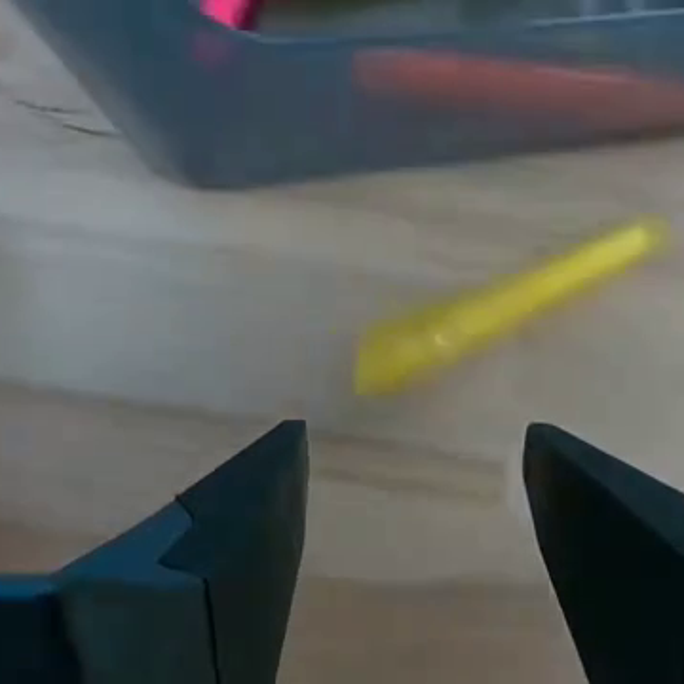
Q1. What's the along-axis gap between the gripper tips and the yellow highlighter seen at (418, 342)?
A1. About 4.4 centimetres

